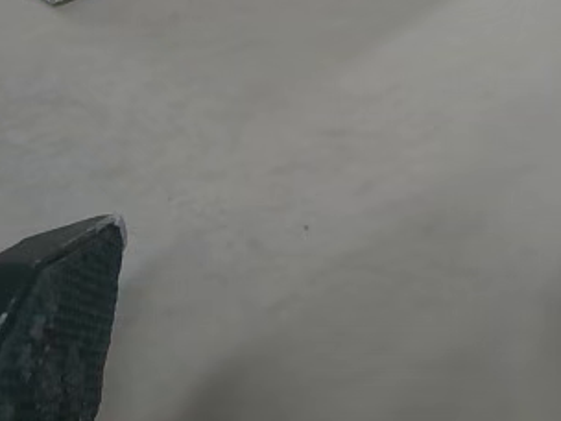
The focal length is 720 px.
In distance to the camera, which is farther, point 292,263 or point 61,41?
point 61,41

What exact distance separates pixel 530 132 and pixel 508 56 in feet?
0.073

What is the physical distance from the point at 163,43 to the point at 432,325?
0.083 meters

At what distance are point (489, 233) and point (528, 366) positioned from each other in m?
0.025

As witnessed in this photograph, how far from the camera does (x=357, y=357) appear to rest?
0.351ft

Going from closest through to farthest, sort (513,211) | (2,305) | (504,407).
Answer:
(2,305)
(504,407)
(513,211)

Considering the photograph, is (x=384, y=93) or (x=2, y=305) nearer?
(x=2, y=305)

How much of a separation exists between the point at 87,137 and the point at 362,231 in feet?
0.180

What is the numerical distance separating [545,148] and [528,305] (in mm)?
36

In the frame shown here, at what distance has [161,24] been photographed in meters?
0.157

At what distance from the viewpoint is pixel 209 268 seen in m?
0.118

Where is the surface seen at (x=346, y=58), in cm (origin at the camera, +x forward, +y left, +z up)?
(14.9, -1.3, 3.2)

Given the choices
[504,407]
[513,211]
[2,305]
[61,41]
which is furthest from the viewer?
[61,41]

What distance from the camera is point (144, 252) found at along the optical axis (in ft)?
0.394

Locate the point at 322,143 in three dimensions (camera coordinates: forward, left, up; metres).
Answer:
(0.135, -0.008, 0.012)

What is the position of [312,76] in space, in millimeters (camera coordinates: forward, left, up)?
(146, -6, 27)

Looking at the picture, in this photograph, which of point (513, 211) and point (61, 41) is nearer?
point (513, 211)

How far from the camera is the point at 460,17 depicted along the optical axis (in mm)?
158

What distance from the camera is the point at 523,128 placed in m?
0.136

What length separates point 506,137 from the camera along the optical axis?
0.443 feet

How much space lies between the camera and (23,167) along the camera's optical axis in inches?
5.21

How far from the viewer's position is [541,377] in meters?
0.103

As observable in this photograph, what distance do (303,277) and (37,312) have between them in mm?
51
